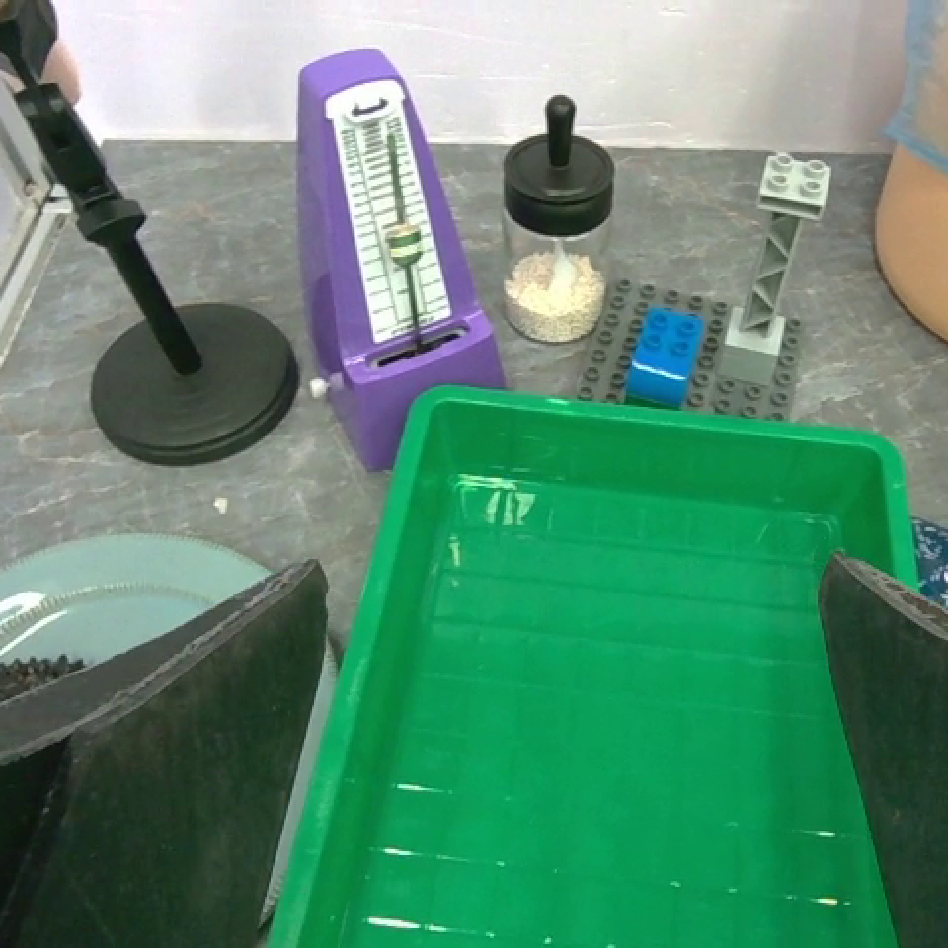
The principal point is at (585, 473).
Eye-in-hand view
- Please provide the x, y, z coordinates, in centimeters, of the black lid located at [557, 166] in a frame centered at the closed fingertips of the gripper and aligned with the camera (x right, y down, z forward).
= [-1.3, -18.7, 31.3]
